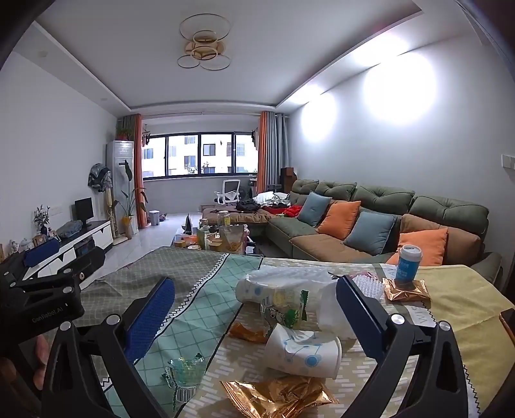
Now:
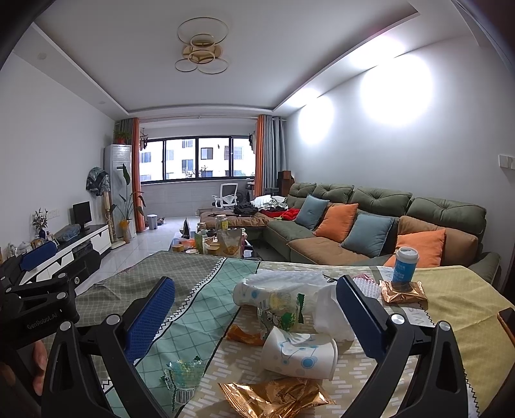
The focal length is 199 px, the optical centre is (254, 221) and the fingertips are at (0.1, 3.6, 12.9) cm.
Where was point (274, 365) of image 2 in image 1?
[277, 363]
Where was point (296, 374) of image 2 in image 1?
[300, 372]
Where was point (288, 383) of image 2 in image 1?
[291, 381]
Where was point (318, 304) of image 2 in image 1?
[322, 301]
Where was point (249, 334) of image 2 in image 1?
[252, 332]
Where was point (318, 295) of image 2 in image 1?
[323, 291]
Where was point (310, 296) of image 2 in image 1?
[314, 293]
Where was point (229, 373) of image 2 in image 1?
[232, 371]
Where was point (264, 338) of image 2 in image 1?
[267, 335]
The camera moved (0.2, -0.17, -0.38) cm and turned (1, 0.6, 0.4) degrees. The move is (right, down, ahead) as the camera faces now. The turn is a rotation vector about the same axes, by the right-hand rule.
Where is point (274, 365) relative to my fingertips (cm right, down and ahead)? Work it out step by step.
In image 1: (277, 363)
Lens distortion: too large to triangulate
Depth ≈ 15.6 cm
Right of the camera ≈ 1.9 cm
Down from the camera ≈ 14.0 cm
Offset = (right, down, depth) - fingertips = (1.9, 14.0, 15.6) - (0.1, 3.6, 12.9) = (1.8, 10.4, 2.7) cm
Between the fingers? no
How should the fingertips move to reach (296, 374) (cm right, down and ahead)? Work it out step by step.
In image 1: (300, 372)
Lens distortion: too large to triangulate
Depth ≈ 14.3 cm
Right of the camera ≈ 4.0 cm
Down from the camera ≈ 14.4 cm
Offset = (right, down, depth) - fingertips = (4.0, 14.4, 14.3) - (0.1, 3.6, 12.9) = (3.9, 10.8, 1.4) cm
Between the fingers? no
